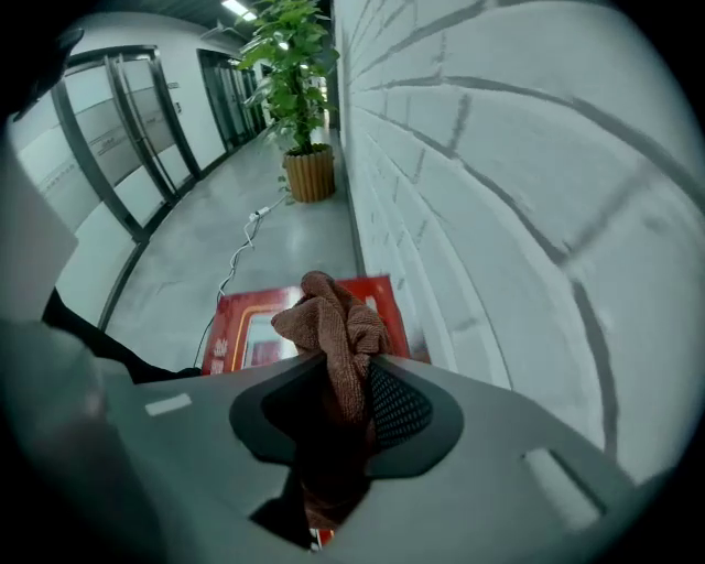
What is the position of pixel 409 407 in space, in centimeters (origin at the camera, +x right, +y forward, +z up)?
(2.6, 6.3, -5.9)

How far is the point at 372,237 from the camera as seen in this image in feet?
1.678

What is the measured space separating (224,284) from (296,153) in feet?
3.525

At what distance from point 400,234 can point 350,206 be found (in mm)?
944

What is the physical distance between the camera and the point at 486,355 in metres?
0.094

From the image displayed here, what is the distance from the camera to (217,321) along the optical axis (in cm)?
14.2

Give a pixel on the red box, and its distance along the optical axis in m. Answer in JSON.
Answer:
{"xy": [245, 328], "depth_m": 0.134}

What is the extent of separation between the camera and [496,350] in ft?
0.279

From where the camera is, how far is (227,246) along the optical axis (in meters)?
1.025

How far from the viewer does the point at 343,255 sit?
0.911 m

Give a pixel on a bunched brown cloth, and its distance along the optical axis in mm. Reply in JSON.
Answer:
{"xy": [333, 322], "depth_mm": 107}

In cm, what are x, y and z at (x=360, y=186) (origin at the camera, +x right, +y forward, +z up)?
(3.5, 63.9, 38.3)

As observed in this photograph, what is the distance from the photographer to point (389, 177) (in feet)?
0.916

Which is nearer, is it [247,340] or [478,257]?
[478,257]

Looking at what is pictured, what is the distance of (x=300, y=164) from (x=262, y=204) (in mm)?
522

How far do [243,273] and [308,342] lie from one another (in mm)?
980

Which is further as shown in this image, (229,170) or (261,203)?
(229,170)

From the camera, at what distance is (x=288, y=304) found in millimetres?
144
